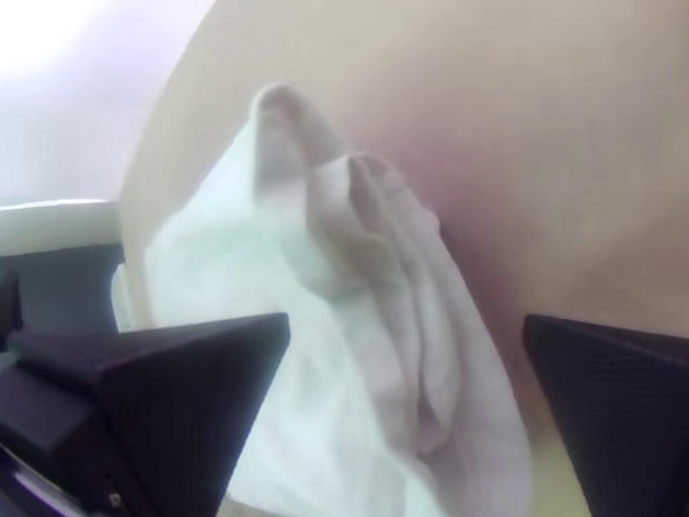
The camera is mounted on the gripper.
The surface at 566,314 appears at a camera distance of 11.8 centimetres.
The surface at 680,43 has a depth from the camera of 6.9 centimetres.
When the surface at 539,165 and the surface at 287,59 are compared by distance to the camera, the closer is the surface at 539,165.
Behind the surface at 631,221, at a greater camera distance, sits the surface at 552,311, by 2.5 centimetres.
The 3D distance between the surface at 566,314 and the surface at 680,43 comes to 10.7 centimetres.
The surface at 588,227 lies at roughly 10.8 centimetres from the camera.
